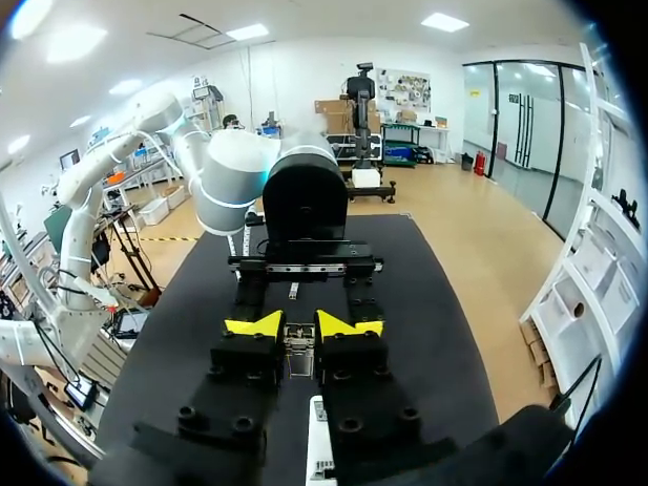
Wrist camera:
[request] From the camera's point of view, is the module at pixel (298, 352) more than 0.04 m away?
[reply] yep
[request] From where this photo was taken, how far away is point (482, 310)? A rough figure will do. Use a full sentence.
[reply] The camera depth at point (482, 310) is 1.1 m.
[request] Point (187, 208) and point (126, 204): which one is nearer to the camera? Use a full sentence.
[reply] Out of point (187, 208) and point (126, 204), closest to the camera is point (126, 204).
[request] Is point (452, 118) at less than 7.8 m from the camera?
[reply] yep
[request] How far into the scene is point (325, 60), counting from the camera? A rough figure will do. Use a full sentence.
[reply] The distance between the camera and point (325, 60) comes out to 2.7 m.
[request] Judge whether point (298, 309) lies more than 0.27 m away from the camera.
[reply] yep
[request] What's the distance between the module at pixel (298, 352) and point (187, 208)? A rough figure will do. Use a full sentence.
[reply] The estimated distance from point (187, 208) to the module at pixel (298, 352) is 3.1 m.
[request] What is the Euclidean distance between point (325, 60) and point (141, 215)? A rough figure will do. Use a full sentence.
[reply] Point (141, 215) lies at a distance from point (325, 60) of about 3.7 m.
